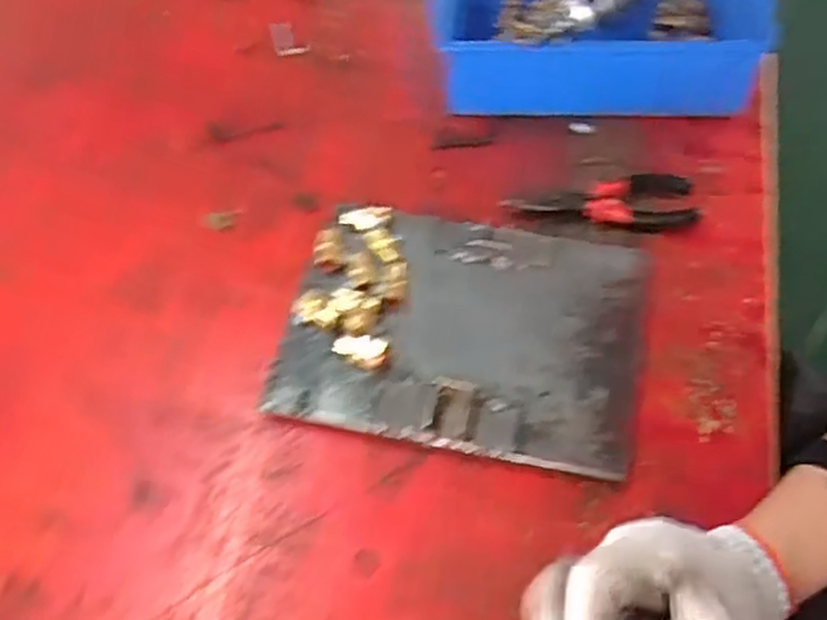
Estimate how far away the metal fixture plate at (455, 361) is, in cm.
56.4
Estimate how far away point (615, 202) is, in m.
0.632
